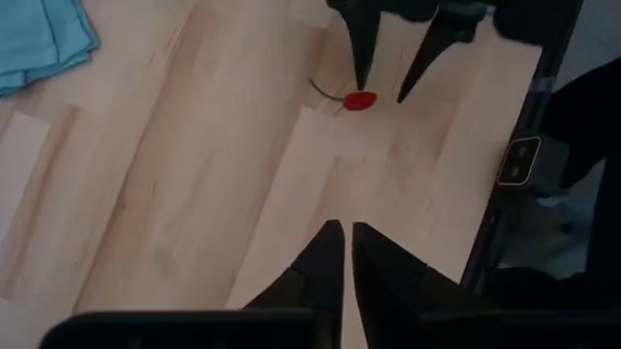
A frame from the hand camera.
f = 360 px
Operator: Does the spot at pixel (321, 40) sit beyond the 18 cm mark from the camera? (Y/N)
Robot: Y.
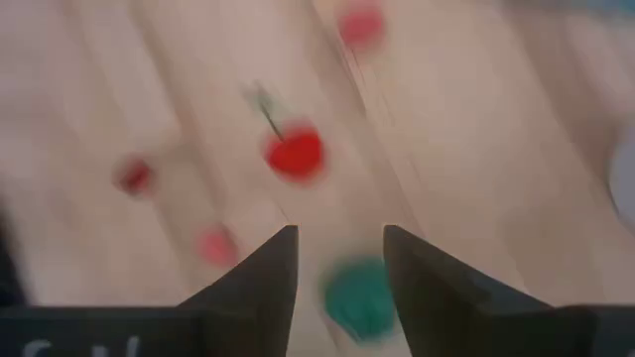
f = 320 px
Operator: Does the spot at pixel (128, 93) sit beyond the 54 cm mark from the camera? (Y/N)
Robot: N.
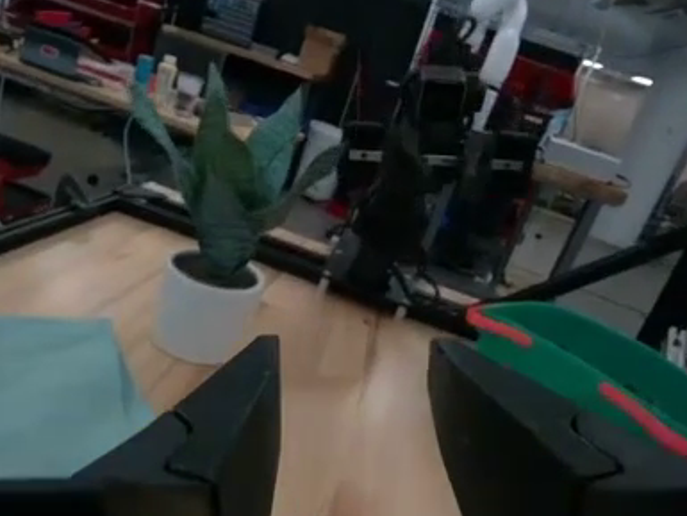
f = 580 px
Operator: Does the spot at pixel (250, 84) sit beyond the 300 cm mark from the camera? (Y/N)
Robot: Y.
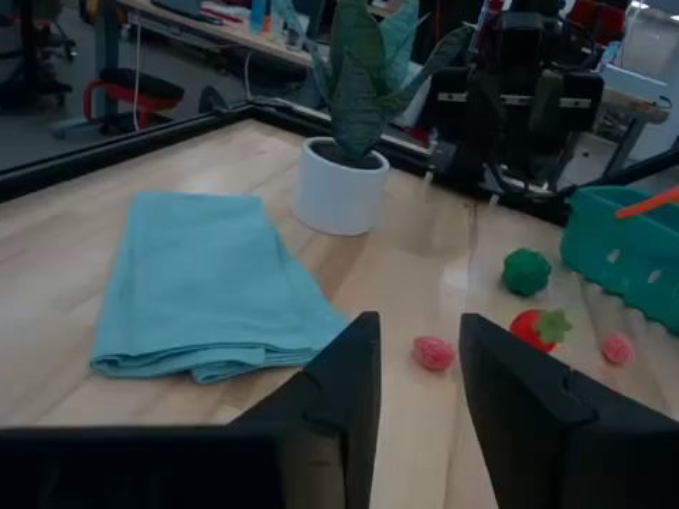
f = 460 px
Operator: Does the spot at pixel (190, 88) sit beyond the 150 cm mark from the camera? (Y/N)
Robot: Y.
